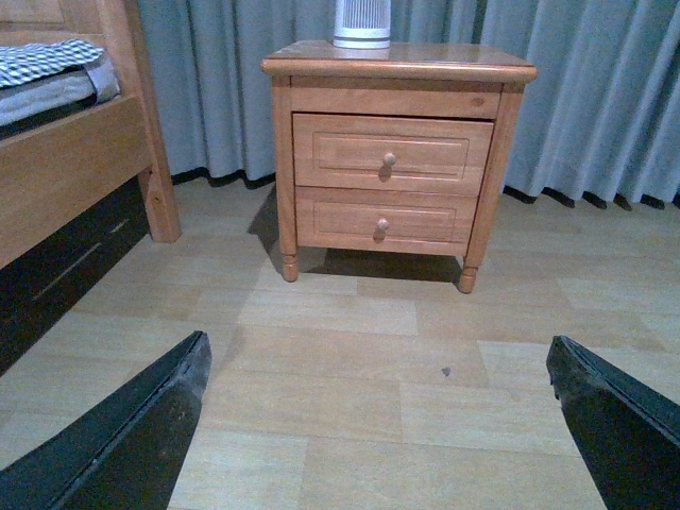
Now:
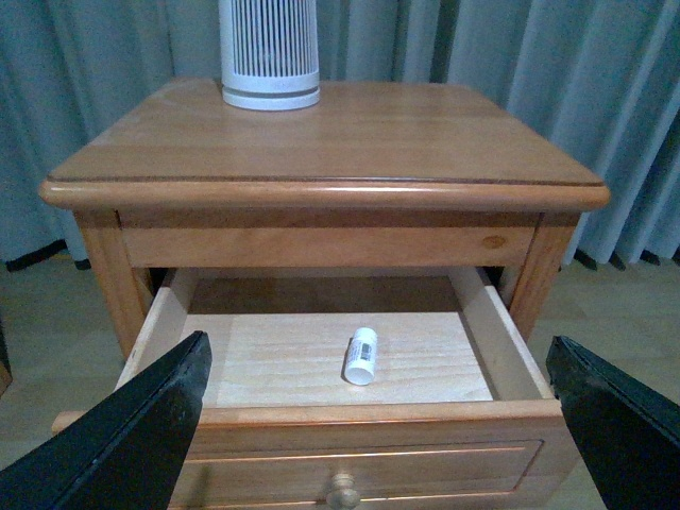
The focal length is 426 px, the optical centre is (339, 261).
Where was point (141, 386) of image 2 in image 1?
on the gripper
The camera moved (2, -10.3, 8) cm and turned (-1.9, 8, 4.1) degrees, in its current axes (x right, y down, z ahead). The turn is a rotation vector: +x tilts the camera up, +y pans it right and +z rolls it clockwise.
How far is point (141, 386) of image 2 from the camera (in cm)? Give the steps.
Match in image 1: it moves with the camera, so can't triangulate
Depth by eye ≈ 7.9 cm
